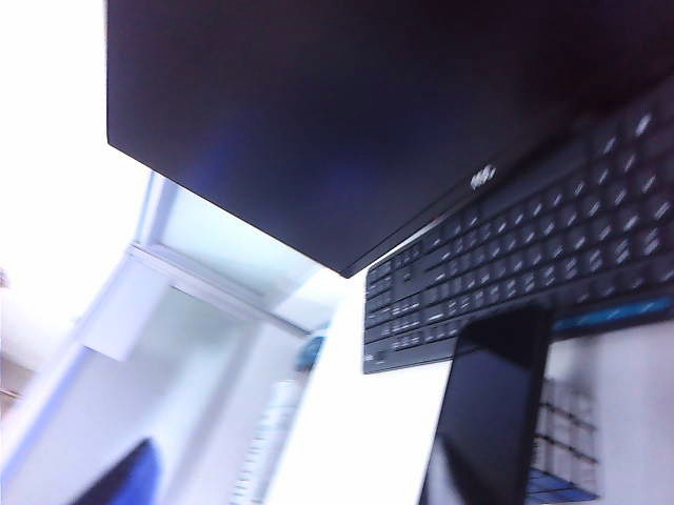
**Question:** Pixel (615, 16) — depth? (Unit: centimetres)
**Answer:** It's about 25.3 centimetres away.

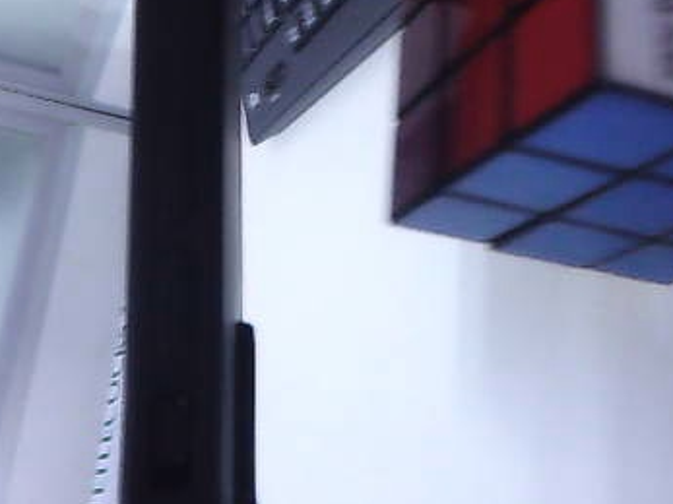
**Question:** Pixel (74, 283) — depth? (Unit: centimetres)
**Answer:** It's about 81.8 centimetres away.

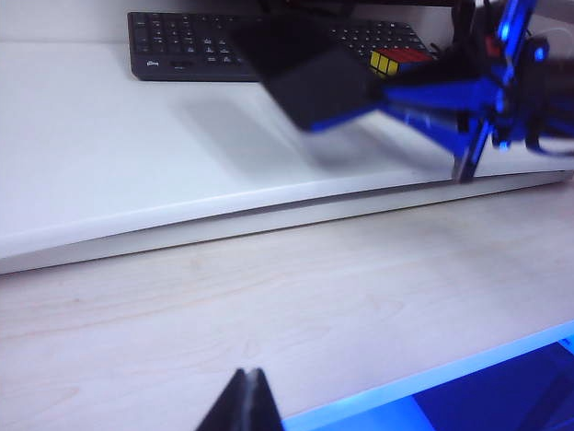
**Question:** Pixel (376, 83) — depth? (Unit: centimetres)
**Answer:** It's about 32.1 centimetres away.

